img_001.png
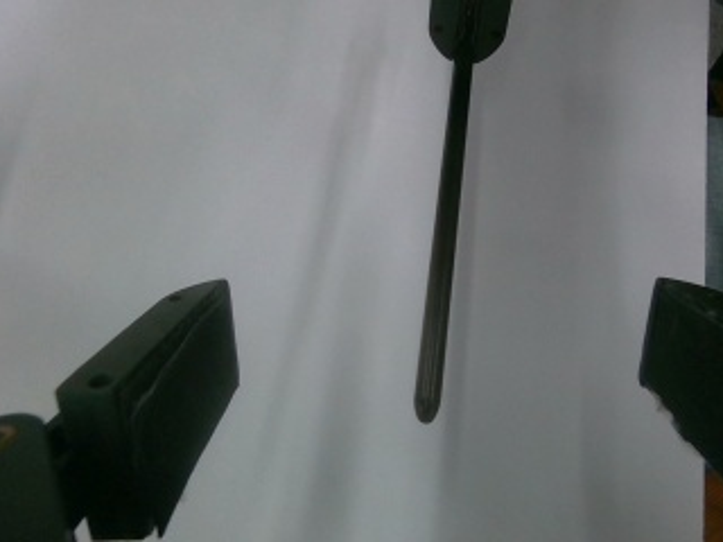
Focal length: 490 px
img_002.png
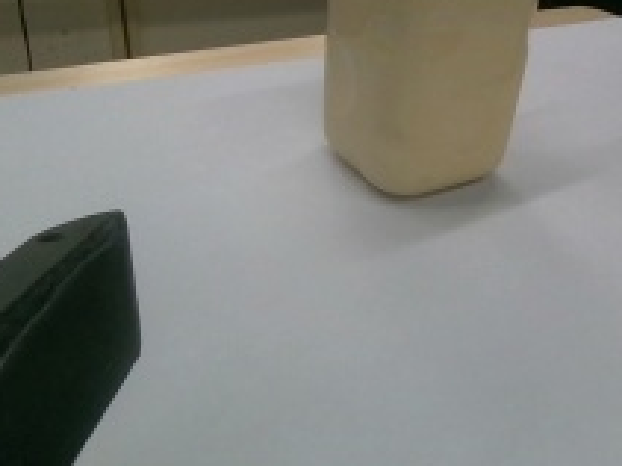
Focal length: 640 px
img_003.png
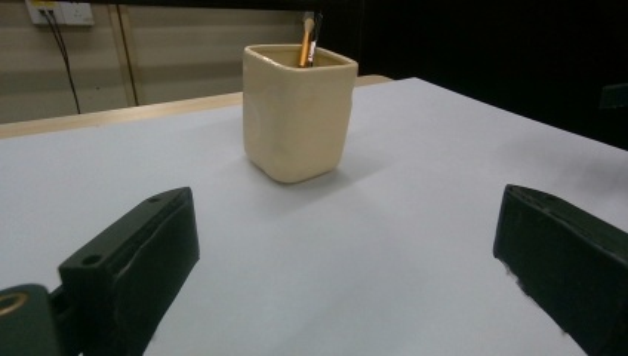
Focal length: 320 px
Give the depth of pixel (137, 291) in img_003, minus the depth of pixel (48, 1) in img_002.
-50.1 inches
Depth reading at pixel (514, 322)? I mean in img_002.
9.9 inches
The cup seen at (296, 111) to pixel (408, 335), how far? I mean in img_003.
6.9 inches
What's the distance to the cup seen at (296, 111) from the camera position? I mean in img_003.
10.1 inches
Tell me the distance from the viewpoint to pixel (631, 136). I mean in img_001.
7.8 inches
